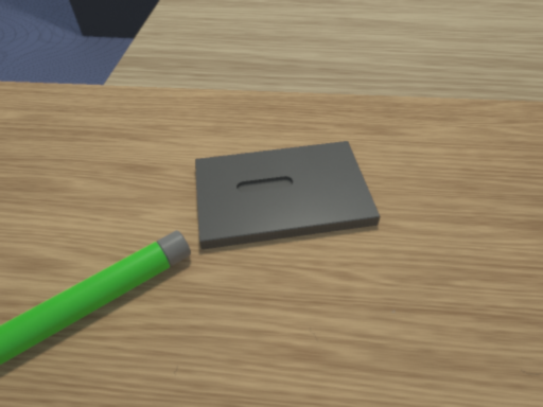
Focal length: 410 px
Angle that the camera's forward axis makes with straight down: 41°
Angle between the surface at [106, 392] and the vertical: 90°
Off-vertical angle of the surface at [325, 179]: 90°
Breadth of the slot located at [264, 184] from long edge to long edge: 1 cm
